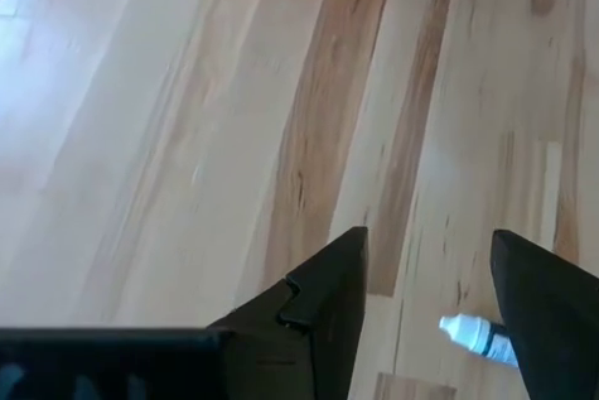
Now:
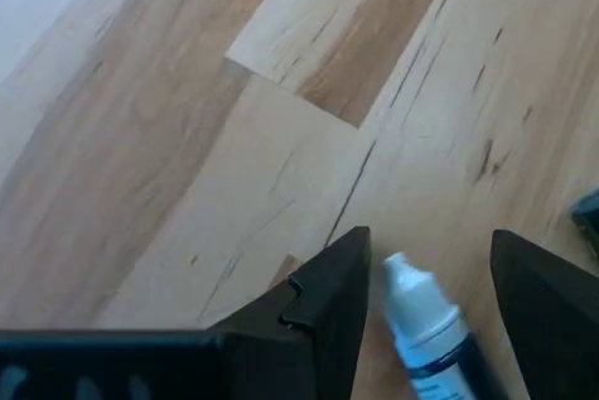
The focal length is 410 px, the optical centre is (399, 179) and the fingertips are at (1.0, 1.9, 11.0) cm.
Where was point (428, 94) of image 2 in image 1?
[421, 266]
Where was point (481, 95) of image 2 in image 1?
[448, 257]
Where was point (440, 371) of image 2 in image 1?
out of view
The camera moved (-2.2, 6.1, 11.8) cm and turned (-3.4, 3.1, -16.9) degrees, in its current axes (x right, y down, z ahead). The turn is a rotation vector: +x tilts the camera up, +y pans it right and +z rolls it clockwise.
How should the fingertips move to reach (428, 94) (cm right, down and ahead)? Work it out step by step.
In image 1: (421, 266)
Lens distortion: small
With the camera's turn undone = (421, 266) rotated by (3.4, -3.1, 16.9) degrees = (377, 241)
Disparity in y = 241 - 94 = 147 px
Pixels from centre = 241 - 179 = 62 px
Depth = (focal length * move down - pixels from centre * move ahead) / disparity = (410 * 6.1 - 62 * 11.8) / 147 = (2501 - 731.6) / 147 = 1769.4 / 147 = 12.0 cm
Right of the camera = (x - centre x) * depth / focal length = (428 - 399) * 12.0 / 410 = 0.8 cm
Down from the camera = (y - centre y) * depth / focal length = (94 - 179) * 12.0 / 410 = -2.5 cm
Offset = (right, down, depth) - fingertips = (0.8, -2.5, 12.0) - (1.0, 1.9, 11.0) = (-0.2, -4.4, 1.0) cm
Between the fingers? no
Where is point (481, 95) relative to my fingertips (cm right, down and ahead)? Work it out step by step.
In image 1: (448, 257)
Lens distortion: small
With the camera's turn undone = (448, 257) rotated by (3.4, -3.1, 16.9) degrees = (405, 240)
Disparity in y = 240 - 95 = 145 px
Pixels from centre = 240 - 179 = 61 px
Depth = (focal length * move down - pixels from centre * move ahead) / disparity = (410 * 6.1 - 61 * 11.8) / 145 = (2501 - 719.8) / 145 = 1781.2 / 145 = 12.3 cm
Right of the camera = (x - centre x) * depth / focal length = (481 - 399) * 12.3 / 410 = 2.5 cm
Down from the camera = (y - centre y) * depth / focal length = (95 - 179) * 12.3 / 410 = -2.5 cm
Offset = (right, down, depth) - fingertips = (2.5, -2.5, 12.3) - (1.0, 1.9, 11.0) = (1.5, -4.4, 1.3) cm
Between the fingers? no
